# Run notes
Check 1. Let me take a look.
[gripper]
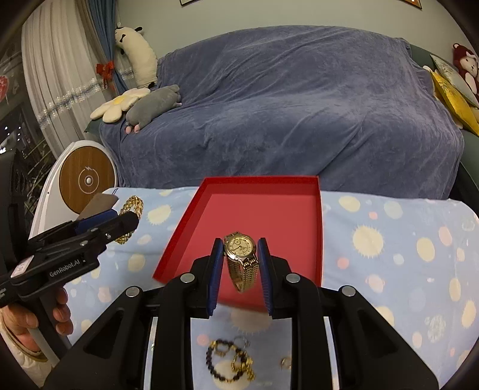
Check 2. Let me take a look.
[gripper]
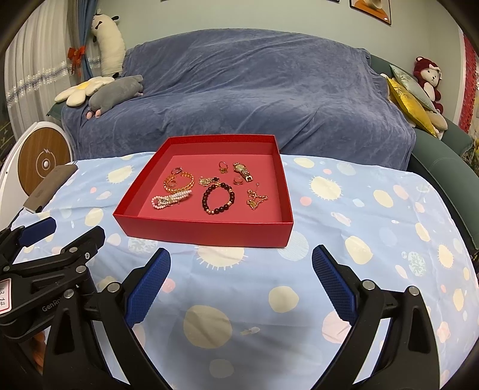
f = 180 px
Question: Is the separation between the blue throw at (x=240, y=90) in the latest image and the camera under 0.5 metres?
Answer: No.

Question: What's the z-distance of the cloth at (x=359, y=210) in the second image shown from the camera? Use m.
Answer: Around 0.277 metres.

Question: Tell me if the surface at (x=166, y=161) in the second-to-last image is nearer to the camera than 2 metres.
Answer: Yes.

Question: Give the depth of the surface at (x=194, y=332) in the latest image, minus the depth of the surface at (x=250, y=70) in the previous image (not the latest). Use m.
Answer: -0.773 metres.

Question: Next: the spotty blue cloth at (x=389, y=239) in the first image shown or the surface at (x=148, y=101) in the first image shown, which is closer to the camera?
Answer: The spotty blue cloth at (x=389, y=239) in the first image shown.

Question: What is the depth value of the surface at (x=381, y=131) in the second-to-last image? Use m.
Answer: Around 0.552 metres.

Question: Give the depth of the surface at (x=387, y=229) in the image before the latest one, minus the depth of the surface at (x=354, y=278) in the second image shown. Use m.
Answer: 0.185 metres.

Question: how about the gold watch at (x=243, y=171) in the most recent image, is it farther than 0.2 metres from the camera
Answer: Yes.

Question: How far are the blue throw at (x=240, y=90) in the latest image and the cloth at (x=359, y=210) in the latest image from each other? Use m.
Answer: Around 0.911 metres.

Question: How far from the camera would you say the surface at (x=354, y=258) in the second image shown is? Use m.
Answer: Around 0.206 metres.

